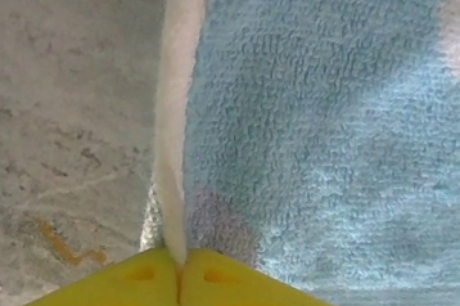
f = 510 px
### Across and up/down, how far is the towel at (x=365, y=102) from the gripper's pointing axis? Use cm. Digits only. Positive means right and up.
3.4, 3.0

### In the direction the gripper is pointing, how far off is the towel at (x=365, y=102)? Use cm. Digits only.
1.4

